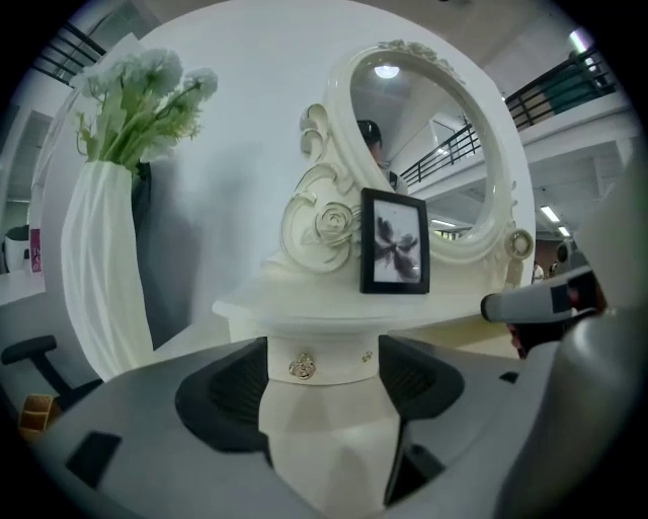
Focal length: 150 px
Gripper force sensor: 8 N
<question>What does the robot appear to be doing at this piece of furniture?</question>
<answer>It seems to be reaching its gripper toward the front of a white dressing table, perhaps to work its drawer.</answer>
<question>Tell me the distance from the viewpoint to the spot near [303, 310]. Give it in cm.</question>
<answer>14.1</answer>
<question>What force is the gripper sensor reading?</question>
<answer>The gripper force sensor reads 8 N.</answer>
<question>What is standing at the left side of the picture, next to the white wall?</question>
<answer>It is a tall white vase holding pale flowers with green stems.</answer>
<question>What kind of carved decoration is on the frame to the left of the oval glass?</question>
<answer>It has a carved rose surrounded by curling scrolls.</answer>
